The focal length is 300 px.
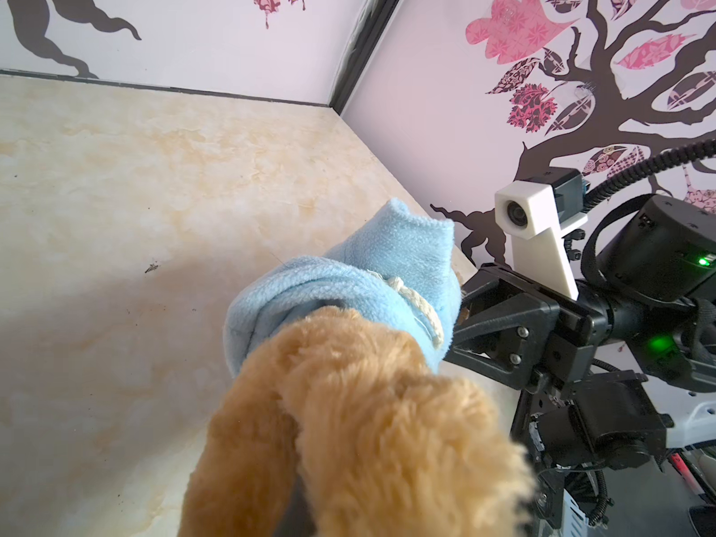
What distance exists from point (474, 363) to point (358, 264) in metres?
0.122

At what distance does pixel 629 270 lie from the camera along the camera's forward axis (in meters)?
0.240

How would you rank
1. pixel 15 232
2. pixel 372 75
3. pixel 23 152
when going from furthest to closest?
1. pixel 372 75
2. pixel 23 152
3. pixel 15 232

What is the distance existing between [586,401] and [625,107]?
47.1 centimetres

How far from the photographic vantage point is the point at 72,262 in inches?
10.24

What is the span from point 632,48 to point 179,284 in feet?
2.491

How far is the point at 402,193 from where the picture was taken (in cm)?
70.3

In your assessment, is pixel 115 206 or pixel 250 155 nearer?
pixel 115 206

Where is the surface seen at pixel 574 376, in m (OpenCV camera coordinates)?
(0.145, 0.067, 0.212)

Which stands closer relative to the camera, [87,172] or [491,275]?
[491,275]

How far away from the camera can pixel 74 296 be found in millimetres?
247

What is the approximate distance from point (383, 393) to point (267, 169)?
480mm

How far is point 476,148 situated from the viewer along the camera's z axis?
68.1cm

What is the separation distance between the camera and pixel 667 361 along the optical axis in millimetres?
256

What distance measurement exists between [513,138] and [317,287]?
2.210 ft

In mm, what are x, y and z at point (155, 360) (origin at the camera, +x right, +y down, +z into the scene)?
(-176, 74, 255)

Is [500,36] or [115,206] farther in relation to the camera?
[500,36]

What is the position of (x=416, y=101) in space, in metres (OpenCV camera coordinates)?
(0.141, -0.382, 0.723)

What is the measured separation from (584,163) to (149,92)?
2.525ft

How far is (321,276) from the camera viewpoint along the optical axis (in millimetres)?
125

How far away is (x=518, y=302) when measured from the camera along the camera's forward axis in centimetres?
21.8

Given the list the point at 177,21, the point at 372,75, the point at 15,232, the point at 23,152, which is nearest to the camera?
the point at 15,232

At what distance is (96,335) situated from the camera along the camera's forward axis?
0.792 feet
